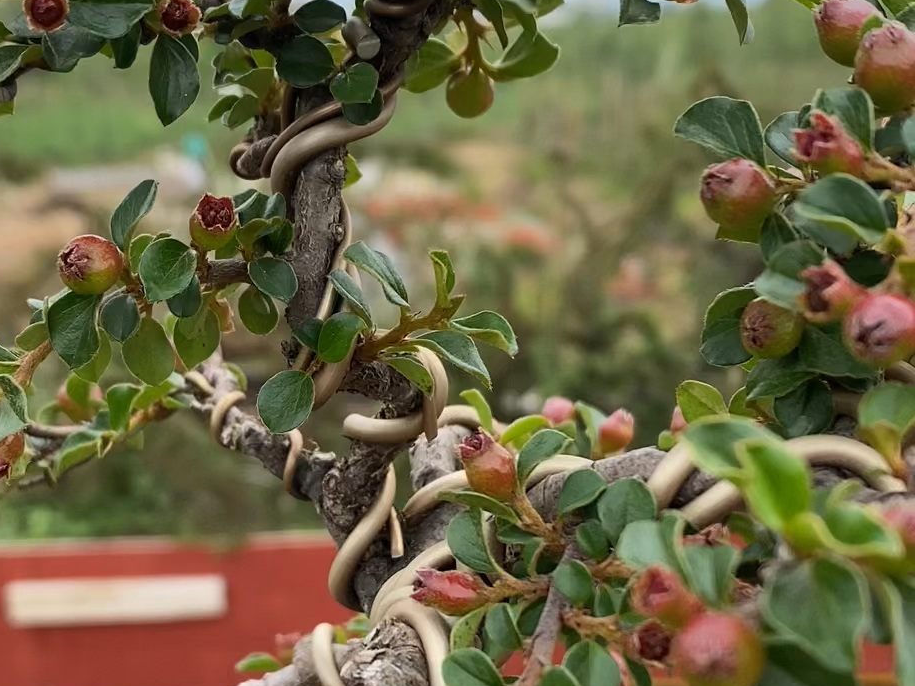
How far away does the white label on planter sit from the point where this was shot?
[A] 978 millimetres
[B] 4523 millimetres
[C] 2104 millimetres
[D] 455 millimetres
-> A
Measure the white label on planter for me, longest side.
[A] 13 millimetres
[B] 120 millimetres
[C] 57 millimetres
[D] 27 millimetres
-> B
